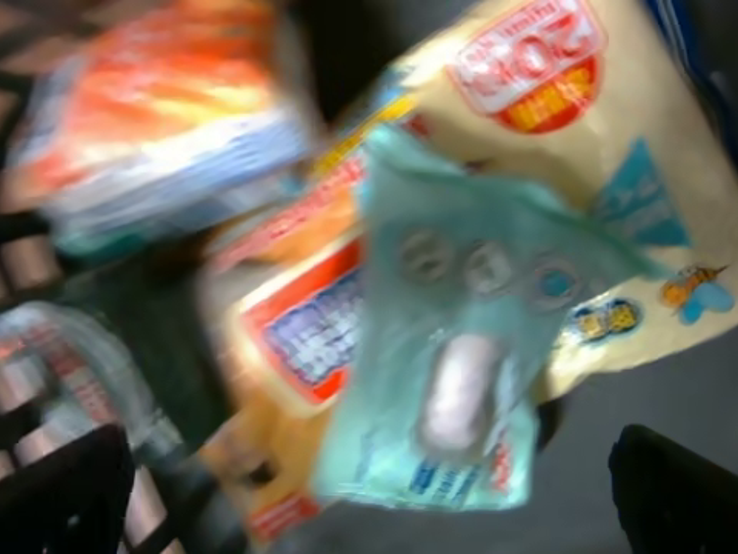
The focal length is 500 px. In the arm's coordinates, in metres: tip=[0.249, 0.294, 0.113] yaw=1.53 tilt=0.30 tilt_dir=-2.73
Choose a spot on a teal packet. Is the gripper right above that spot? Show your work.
Teal packet: pixel (488, 259)
Spot straight below the gripper: (384, 371)
Error right in the image ~ 0.027 m
Error up in the image ~ 0.032 m
Image right, in the arm's axes = (cos(yaw), sin(yaw)) = (cos(1.53), sin(1.53)) = (0.041, 0.999)
Image up, in the arm's axes = (-sin(yaw), cos(yaw)) = (-0.999, 0.041)
Move = error right * image right + error up * image up = 0.027 * (0.041, 0.999) + 0.032 * (-0.999, 0.041) = (-0.031, 0.028) m
Target = tip + move = (0.249, 0.294) + (-0.031, 0.028) = (0.218, 0.322) m
Distance to move = sqrt((-0.031)**2 + 0.028**2) = 0.042 m
Lined up (within 0.02 m)? 0.042 >= 0.02, so no
